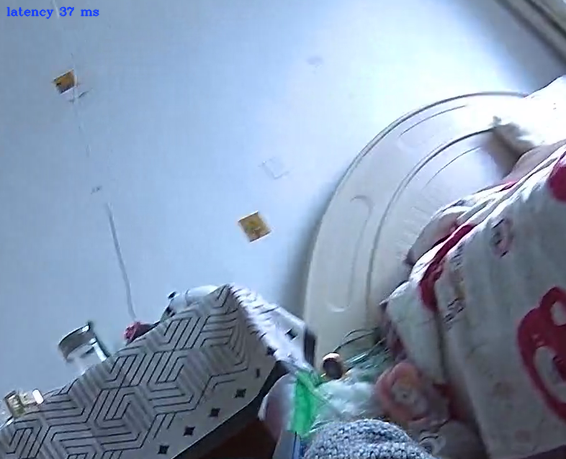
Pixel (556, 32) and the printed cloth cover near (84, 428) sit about 2.63 m from each other.
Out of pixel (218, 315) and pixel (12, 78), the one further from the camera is pixel (12, 78).
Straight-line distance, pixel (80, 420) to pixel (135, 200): 1.03 m.
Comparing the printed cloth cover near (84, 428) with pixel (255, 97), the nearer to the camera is the printed cloth cover near (84, 428).
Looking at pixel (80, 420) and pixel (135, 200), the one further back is pixel (135, 200).
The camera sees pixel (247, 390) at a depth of 0.86 m.
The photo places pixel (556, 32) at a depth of 2.33 m.
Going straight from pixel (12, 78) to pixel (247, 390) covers 1.66 m.
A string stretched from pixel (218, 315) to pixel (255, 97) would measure 1.24 m.
